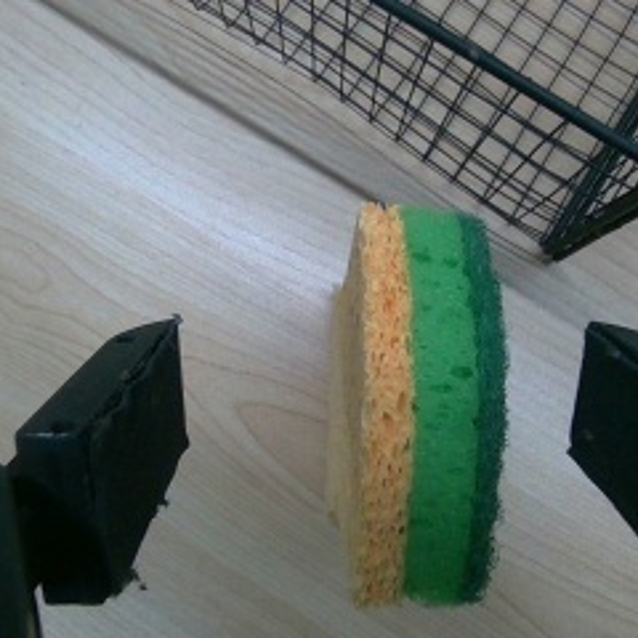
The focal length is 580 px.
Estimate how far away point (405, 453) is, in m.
0.103
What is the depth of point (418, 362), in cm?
10.5
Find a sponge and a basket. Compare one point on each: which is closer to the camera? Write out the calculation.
Sponge: pixel (418, 378), depth ≈ 10.4 cm
Basket: pixel (626, 86), depth ≈ 22.3 cm
Comparison: 10.4 < 22.3
Answer: sponge
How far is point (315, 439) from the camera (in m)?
0.201
